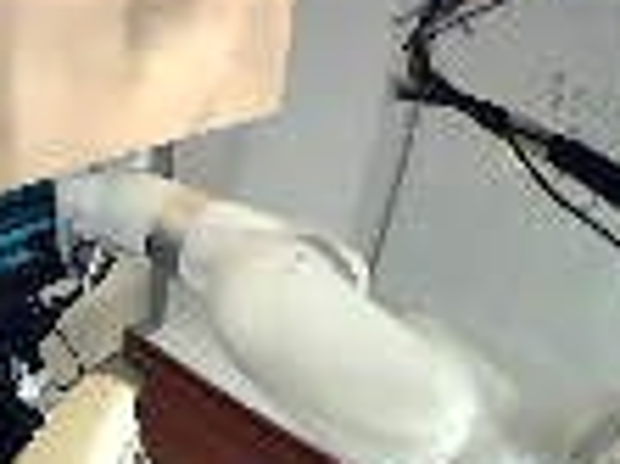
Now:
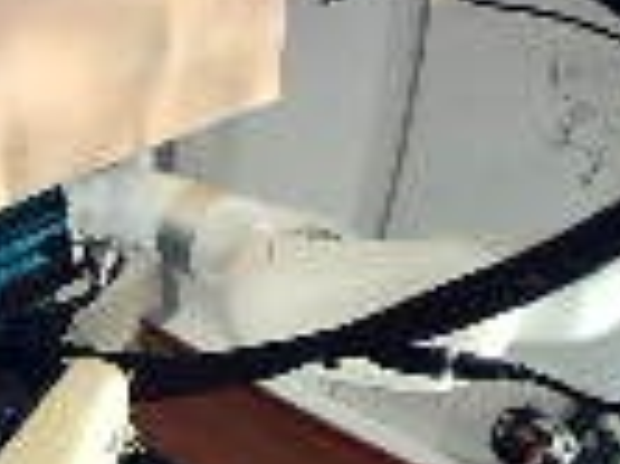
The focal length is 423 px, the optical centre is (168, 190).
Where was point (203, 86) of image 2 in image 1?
[205, 88]
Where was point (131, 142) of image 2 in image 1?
[128, 141]
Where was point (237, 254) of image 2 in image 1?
[230, 267]
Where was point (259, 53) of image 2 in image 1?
[263, 56]
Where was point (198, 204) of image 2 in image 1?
[191, 208]
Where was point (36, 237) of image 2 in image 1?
[22, 231]
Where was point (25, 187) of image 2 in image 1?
[15, 178]
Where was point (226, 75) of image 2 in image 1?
[228, 78]
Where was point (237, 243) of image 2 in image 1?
[231, 255]
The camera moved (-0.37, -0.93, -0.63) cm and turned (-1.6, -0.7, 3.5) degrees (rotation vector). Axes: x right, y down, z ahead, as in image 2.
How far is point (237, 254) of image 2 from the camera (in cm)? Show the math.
Same point in image 1: (230, 267)
Lens distortion: small
With the camera's turn undone = (230, 267) rotated by (1.6, 0.7, -3.5) degrees = (239, 251)
Disparity in y = 251 - 254 = -3 px, too small to triangulate
Estimated depth ≈ 35.1 cm
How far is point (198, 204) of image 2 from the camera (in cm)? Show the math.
Same point in image 1: (191, 208)
Lens distortion: small
With the camera's turn undone = (191, 208) rotated by (1.6, 0.7, -3.5) degrees = (197, 195)
Disparity in y = 195 - 204 = -9 px, too small to triangulate
Estimated depth ≈ 41.2 cm
